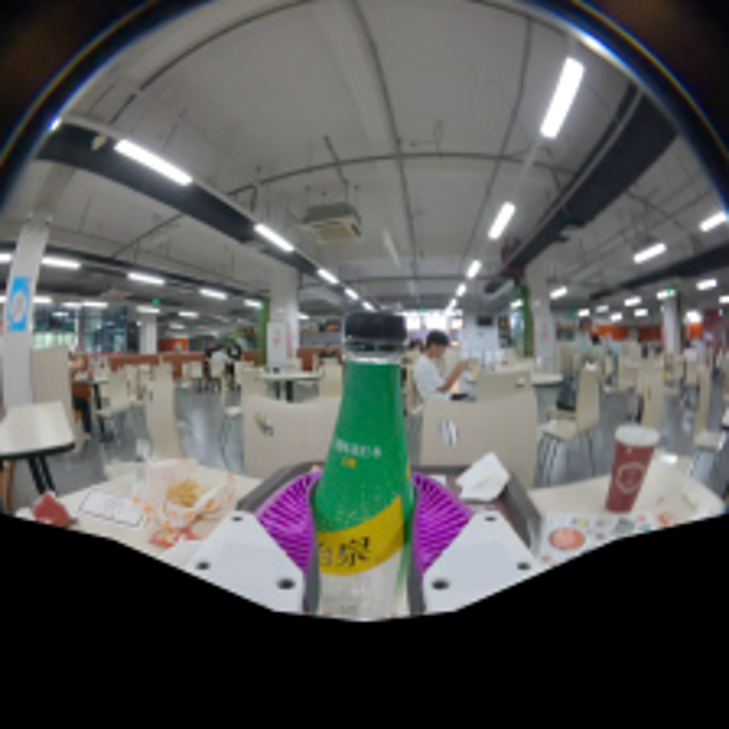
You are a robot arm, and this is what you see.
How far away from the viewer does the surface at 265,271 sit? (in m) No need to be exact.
6.5
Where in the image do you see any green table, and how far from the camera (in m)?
green table not found
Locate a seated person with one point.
431,366
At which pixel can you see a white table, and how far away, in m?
584,499, 0.3 meters
